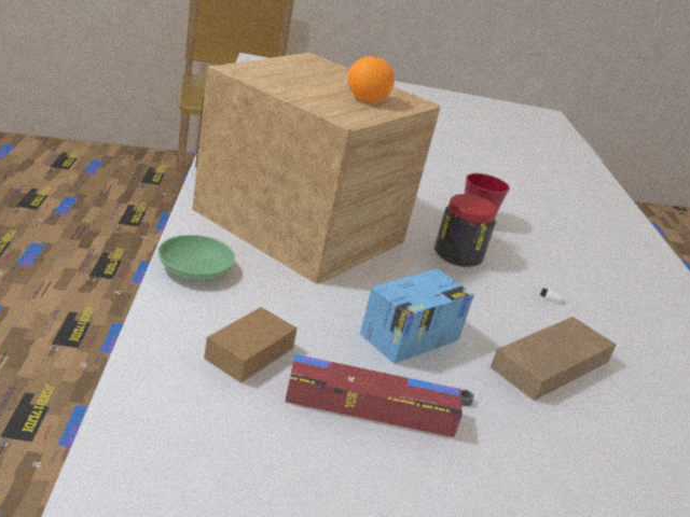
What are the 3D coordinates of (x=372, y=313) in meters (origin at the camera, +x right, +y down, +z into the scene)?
(0.035, 0.071, 0.958)

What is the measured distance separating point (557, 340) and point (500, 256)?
10.96 inches

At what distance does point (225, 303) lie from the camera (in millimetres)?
986

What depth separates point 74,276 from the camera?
99.24 inches

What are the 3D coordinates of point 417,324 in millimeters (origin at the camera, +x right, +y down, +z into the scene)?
(90, 82, 932)

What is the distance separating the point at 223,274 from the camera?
1046 mm

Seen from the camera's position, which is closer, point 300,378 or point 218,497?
point 218,497

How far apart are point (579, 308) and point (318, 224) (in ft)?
1.422

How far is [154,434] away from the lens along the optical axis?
0.758 m

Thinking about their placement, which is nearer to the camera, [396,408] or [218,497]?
[218,497]

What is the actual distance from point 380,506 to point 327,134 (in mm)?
478

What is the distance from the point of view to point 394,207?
1153mm

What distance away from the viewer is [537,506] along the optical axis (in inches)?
30.83

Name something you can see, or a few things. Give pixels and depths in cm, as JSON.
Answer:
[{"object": "bowl", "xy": [195, 256], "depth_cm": 106.3}, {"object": "box", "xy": [250, 344], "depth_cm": 86.6}]

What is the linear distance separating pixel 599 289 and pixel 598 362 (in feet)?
0.787

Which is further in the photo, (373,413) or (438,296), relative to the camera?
(438,296)

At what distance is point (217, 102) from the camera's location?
1.088 m

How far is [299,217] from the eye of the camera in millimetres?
1055
